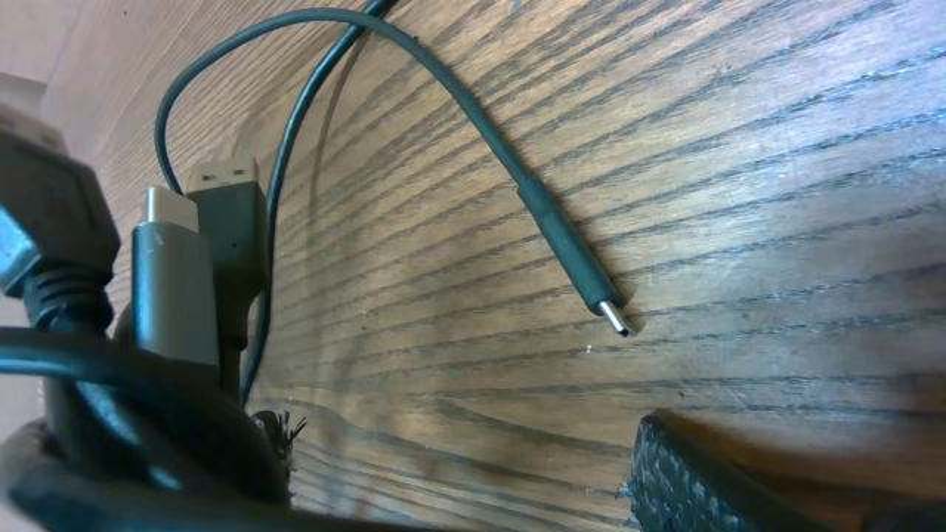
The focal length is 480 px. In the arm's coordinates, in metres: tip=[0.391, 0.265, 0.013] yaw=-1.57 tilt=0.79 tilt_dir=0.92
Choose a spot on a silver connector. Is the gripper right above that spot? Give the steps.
Silver connector: at (612, 312)
Spot straight below the gripper: (540, 409)
Offset right in the picture ≈ 0.020 m
Offset up in the picture ≈ 0.025 m
Picture right, in the arm's axes = (cos(yaw), sin(yaw)) = (cos(-1.57), sin(-1.57)) = (0.001, -1.000)
Picture up, in the arm's axes = (-sin(yaw), cos(yaw)) = (1.000, 0.001)
Move = offset right * picture right + offset up * picture up = 0.020 * (0.001, -1.000) + 0.025 * (1.000, 0.001) = (0.025, -0.020) m
Goal = tip + move = (0.391, 0.265) + (0.025, -0.020) = (0.416, 0.245) m
Length of the move = sqrt(0.025^2 + (-0.020)^2) = 0.032 m
Lined up (within 0.02 m)? 0.032 >= 0.02, so no
